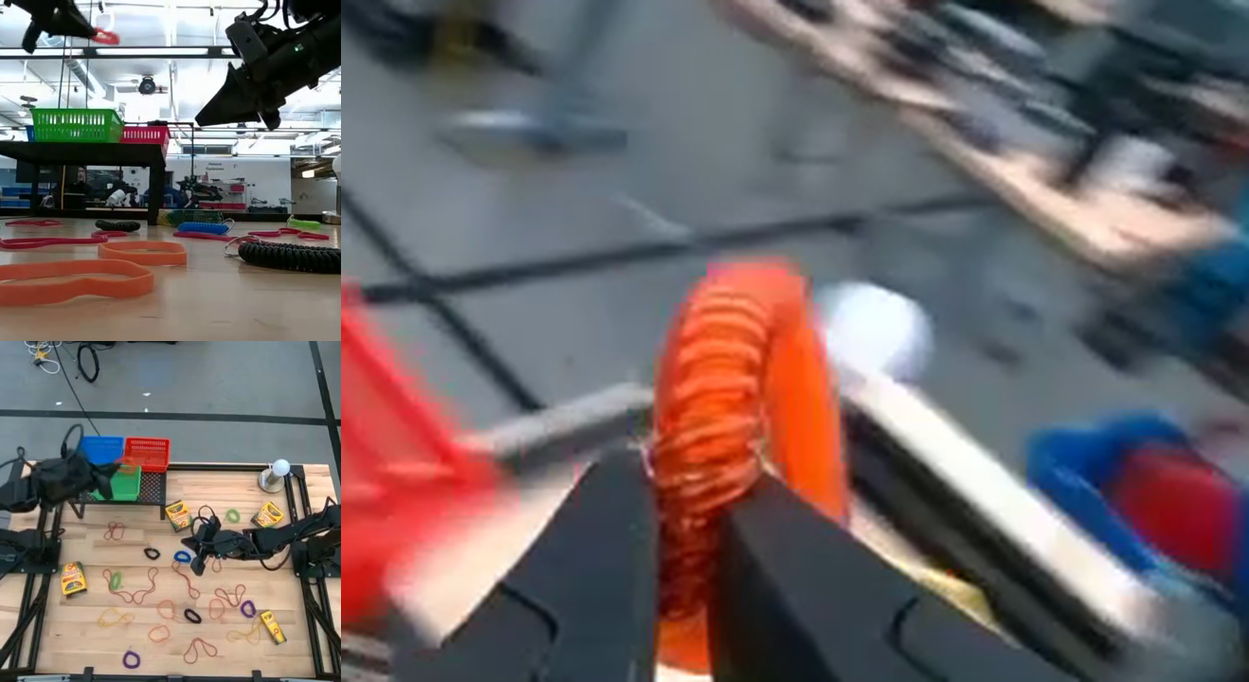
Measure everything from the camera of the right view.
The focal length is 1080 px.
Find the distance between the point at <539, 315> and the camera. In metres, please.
Roughly 2.282 metres from the viewpoint.
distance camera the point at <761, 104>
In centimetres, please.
The point at <761, 104> sits about 403.7 centimetres away.
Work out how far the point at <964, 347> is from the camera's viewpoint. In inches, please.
Roughly 127.8 inches from the viewpoint.
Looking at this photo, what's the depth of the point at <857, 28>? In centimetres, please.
I'd estimate 217.8 centimetres.
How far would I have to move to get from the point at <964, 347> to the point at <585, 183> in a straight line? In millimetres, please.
Roughly 1187 millimetres.
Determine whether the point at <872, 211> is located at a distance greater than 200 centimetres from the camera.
Yes.
